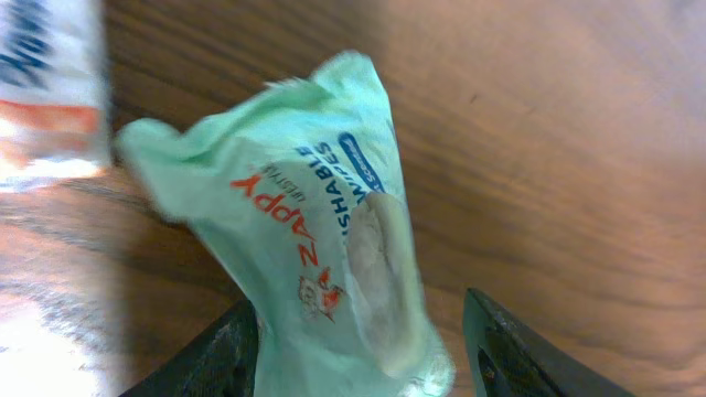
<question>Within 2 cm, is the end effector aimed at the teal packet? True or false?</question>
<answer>False</answer>
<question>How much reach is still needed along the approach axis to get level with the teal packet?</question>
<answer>1.1 cm</answer>
